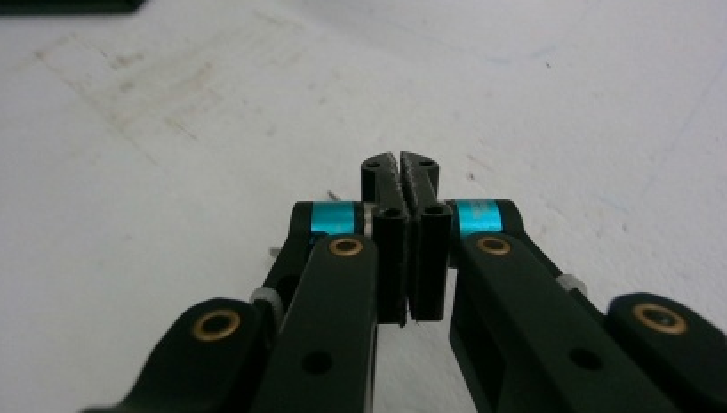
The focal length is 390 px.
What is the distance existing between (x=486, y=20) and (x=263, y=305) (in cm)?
22.6

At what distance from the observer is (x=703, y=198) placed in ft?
0.48

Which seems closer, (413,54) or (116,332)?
(116,332)

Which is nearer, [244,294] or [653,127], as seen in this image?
[244,294]

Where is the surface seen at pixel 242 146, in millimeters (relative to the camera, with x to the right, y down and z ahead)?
(-60, -30, 193)

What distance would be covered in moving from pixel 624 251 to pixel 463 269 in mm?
98

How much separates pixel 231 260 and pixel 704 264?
6.84 inches

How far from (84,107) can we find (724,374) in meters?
0.29

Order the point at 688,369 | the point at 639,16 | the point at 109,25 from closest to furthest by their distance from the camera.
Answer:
the point at 688,369
the point at 639,16
the point at 109,25

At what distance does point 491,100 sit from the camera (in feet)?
0.62

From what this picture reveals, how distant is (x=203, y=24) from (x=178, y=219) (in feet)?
0.54

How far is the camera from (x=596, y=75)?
0.19m

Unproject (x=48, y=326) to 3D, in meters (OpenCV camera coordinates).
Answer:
(-0.123, 0.047, 0.150)

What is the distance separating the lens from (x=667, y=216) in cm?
14.4

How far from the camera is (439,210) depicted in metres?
0.09

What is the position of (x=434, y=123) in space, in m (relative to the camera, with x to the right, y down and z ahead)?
(0.034, -0.040, 0.187)

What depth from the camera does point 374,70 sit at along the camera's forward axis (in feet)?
0.71

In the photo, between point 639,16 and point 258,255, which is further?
point 639,16

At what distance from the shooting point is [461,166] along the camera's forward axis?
0.17 metres

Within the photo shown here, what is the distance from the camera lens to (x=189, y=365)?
5.2 cm

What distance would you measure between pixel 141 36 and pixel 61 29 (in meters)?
0.07

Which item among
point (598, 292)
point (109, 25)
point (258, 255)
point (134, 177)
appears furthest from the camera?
point (109, 25)

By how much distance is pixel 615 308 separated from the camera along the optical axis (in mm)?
61
